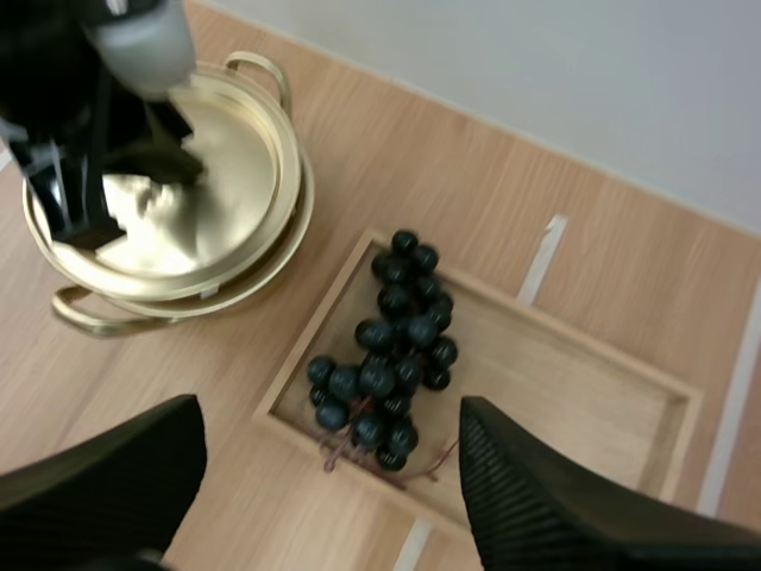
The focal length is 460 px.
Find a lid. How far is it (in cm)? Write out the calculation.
Position in the image: (192, 238)
Edge pixels: (69, 277), (288, 121)
Size in the image = sqrt((288 - 69)^2 + (277 - 121)^2) = 269 px
Real size: about 17.2 cm
Depth = focal length * real size / size in the image = 460 * 17.2 / 269 = 29.4 cm
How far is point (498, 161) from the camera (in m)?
0.393
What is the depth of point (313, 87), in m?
0.419
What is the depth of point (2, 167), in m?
0.394
